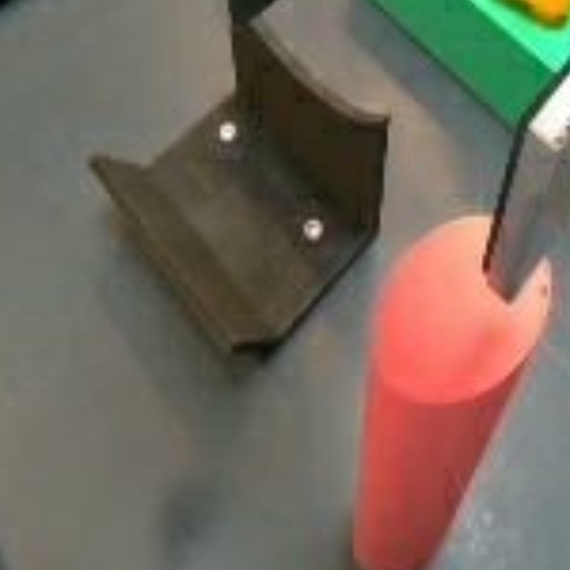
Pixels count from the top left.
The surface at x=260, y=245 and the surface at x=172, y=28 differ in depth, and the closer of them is the surface at x=260, y=245.
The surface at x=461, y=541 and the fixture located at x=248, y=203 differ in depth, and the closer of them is the surface at x=461, y=541.
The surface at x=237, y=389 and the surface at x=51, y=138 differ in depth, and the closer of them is the surface at x=237, y=389.
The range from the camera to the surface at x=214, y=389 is 12.2 inches.
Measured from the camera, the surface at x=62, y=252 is 13.7 inches away.
